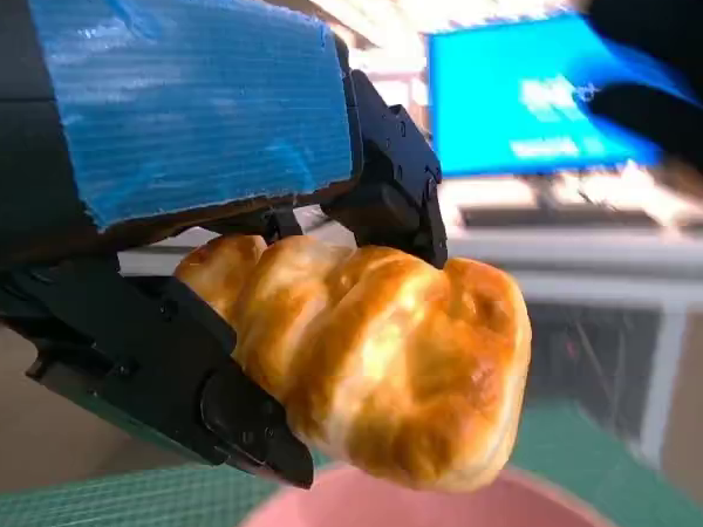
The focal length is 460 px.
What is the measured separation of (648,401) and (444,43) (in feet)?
3.31

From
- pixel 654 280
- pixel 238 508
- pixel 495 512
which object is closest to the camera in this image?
pixel 495 512

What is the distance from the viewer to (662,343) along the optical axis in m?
1.11

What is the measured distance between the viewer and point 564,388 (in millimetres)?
1208

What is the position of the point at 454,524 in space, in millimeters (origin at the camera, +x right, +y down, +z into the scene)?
(56, 143, 250)

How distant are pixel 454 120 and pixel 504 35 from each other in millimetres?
206

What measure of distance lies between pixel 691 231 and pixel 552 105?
38.5 cm

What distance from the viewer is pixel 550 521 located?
22.8 centimetres

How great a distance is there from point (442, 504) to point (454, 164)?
932 mm

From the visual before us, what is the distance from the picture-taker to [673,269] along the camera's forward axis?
87.9cm

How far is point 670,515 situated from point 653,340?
3.087 feet

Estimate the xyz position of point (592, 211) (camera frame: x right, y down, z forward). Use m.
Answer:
(0.534, -0.116, 1.020)

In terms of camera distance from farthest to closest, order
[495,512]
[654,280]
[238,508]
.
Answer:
[654,280], [238,508], [495,512]

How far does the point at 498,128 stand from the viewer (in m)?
1.05

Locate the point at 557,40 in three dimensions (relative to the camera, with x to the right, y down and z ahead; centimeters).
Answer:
(44.6, -48.4, 99.5)

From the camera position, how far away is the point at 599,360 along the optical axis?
3.832 ft

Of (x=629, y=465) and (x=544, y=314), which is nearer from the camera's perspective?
(x=629, y=465)

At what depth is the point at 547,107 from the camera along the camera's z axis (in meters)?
1.02

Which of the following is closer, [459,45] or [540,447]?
[540,447]

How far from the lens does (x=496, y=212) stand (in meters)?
1.07

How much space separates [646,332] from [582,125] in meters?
0.53

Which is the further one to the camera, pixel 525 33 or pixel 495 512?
pixel 525 33

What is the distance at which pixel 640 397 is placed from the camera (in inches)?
45.55
